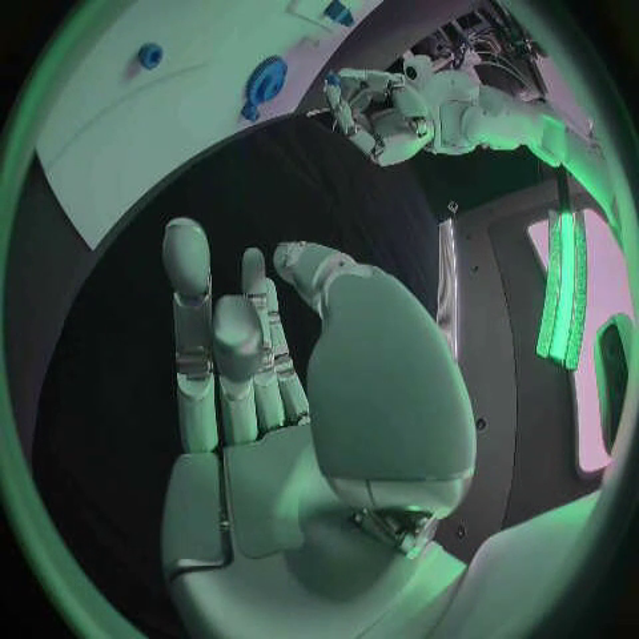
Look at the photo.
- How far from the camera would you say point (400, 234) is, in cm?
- 147 centimeters.
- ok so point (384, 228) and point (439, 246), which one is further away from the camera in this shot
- Point (439, 246).
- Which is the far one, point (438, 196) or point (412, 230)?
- Point (438, 196).
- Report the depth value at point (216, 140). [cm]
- 18 centimeters.
